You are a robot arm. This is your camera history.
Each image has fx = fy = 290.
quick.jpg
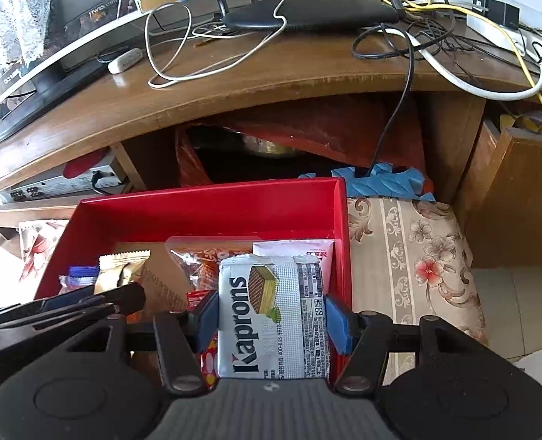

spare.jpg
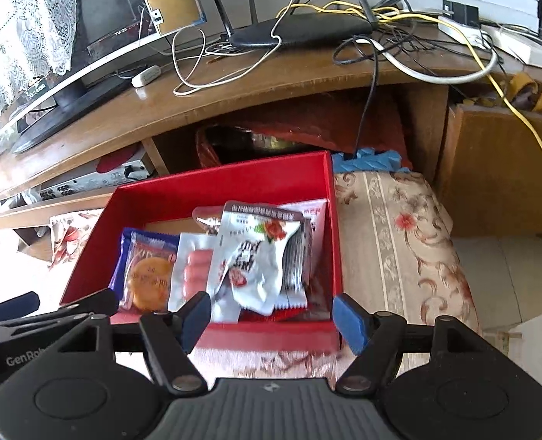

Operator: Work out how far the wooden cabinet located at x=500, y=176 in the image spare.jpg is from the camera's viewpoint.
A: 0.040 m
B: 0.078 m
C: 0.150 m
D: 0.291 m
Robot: D
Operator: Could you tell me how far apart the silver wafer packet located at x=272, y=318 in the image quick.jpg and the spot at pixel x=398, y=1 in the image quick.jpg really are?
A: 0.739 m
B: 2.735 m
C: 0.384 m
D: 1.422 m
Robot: C
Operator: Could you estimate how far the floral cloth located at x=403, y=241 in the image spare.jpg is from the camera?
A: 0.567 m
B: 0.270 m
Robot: B
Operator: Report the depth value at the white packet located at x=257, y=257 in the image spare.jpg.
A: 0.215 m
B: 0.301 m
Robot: A
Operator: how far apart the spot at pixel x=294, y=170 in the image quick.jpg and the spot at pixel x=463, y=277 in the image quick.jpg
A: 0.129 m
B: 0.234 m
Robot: B
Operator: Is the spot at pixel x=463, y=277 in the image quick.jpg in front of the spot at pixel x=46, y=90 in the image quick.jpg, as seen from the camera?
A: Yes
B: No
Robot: A
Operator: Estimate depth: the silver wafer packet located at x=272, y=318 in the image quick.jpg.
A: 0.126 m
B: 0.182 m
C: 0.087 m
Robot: A
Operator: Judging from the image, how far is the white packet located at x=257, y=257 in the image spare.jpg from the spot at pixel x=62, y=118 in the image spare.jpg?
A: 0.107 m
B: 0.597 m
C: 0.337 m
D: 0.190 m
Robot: B
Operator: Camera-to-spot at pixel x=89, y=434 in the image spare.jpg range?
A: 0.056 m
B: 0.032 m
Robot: B
